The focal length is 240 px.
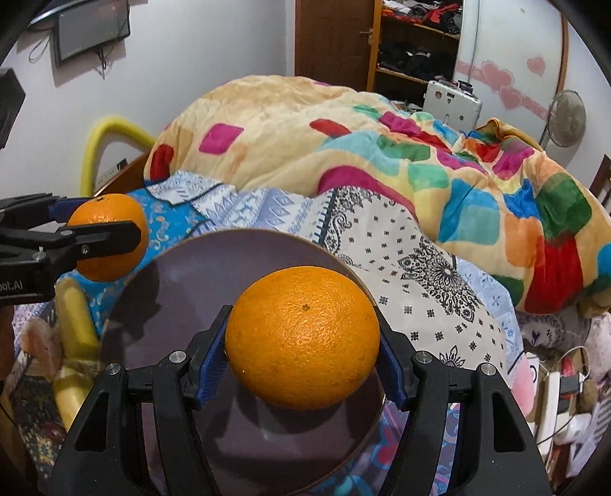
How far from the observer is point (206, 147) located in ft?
1.42

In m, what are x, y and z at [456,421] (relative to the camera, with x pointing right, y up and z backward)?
(0.107, -0.114, -0.101)

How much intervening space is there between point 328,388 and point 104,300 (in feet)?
0.70

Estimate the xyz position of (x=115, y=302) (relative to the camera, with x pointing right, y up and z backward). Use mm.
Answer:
(-141, -38, -139)

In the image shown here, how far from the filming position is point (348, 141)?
0.35 metres

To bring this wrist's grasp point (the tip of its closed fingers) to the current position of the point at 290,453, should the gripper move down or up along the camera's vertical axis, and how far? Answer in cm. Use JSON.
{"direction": "down", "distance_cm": 7.1}

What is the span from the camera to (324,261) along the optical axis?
17.5 centimetres

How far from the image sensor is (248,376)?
0.07 m

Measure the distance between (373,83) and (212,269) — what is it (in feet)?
6.01

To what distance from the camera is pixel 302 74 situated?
201.8cm

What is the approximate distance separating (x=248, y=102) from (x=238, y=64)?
4.913ft

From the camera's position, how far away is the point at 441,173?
1.128 ft

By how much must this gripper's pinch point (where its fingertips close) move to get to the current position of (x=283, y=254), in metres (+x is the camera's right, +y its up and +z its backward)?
(-0.013, 0.036, -0.053)

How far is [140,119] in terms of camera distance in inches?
36.28

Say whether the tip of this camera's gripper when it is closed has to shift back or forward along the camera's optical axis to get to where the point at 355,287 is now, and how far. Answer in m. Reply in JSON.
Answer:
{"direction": "back", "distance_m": 0.036}

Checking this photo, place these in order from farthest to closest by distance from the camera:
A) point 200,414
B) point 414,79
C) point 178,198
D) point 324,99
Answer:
point 414,79, point 324,99, point 178,198, point 200,414

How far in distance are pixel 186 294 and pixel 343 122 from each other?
0.51 meters

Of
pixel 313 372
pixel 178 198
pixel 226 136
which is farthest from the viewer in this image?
pixel 226 136

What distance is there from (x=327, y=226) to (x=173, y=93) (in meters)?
1.45

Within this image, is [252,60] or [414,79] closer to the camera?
[414,79]

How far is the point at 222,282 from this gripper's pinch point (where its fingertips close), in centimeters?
7.4

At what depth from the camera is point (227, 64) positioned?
4.279 feet

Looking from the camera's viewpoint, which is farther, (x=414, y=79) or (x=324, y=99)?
(x=414, y=79)

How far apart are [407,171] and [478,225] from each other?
0.15 meters

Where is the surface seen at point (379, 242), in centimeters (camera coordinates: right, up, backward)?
(9.1, 1.2, -25.8)

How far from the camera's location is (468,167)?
1.193ft

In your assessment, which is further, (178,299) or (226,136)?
(226,136)
